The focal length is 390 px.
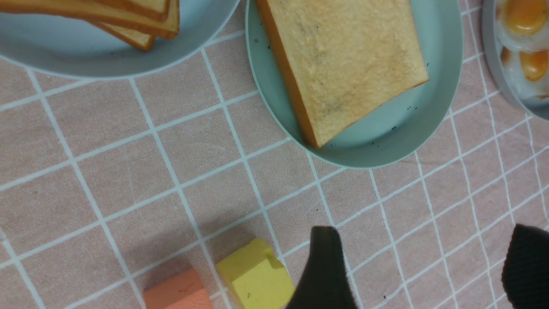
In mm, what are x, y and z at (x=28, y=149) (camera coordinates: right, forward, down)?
(-138, 217, -6)

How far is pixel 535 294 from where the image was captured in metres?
0.106

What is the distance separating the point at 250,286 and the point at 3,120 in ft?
0.550

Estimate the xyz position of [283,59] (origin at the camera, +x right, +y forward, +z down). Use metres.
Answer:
(0.004, 0.252, -0.065)

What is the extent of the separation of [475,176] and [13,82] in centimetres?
36.8

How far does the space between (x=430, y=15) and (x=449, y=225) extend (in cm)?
18.4

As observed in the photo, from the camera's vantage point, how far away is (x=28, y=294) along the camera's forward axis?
0.221 meters

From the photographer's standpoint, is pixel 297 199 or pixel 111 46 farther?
pixel 297 199

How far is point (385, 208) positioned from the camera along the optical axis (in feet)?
1.060

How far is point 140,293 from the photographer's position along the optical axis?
24.7 centimetres

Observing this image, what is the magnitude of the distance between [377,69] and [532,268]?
19.5 cm

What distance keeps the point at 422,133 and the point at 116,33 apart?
23.2 cm

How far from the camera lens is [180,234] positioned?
254mm

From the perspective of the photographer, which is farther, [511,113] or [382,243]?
[511,113]

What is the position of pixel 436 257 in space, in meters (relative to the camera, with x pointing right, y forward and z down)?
(0.144, 0.350, 0.089)

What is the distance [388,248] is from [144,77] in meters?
0.233

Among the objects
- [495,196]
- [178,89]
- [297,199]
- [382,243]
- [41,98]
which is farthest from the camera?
[495,196]

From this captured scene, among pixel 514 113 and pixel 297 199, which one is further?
pixel 514 113

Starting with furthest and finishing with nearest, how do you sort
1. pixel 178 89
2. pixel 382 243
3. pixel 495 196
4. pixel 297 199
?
pixel 495 196
pixel 382 243
pixel 297 199
pixel 178 89

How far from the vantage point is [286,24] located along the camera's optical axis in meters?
0.242

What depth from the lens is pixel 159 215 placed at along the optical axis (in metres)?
0.248

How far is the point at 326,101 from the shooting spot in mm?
264

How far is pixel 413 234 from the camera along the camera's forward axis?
33.7cm
